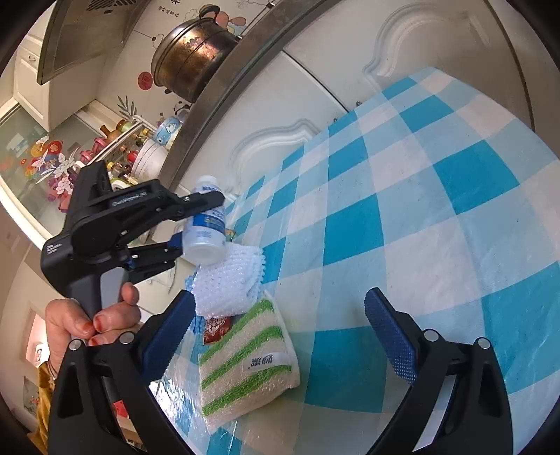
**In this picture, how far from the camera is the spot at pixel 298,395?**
Depth: 4.7 inches.

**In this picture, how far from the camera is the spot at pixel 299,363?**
Depth: 5.4 inches.

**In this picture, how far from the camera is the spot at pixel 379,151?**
Depth: 7.8 inches.

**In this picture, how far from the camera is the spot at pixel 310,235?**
Depth: 8.5 inches.

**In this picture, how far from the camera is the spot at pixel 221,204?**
Depth: 7.7 inches.

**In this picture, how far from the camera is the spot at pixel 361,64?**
Depth: 9.7 inches.

